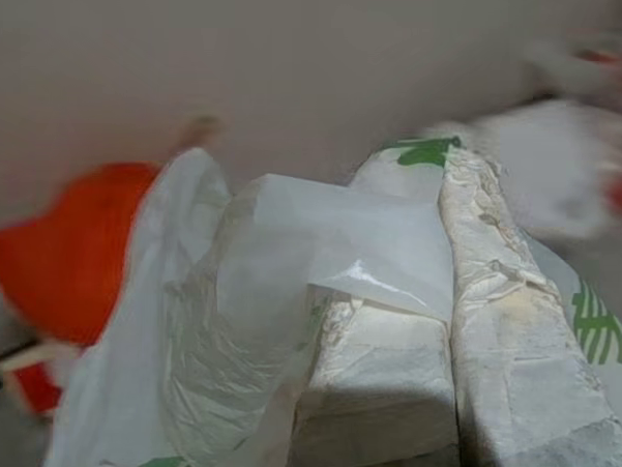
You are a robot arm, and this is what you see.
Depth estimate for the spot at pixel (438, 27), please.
It's about 85.5 centimeters away.
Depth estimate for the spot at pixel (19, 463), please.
It's about 81.4 centimeters away.
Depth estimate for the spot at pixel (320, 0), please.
It's about 74.7 centimeters away.
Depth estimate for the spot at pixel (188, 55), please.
It's about 71.9 centimeters away.
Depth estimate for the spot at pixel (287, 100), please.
It's about 82.0 centimeters away.
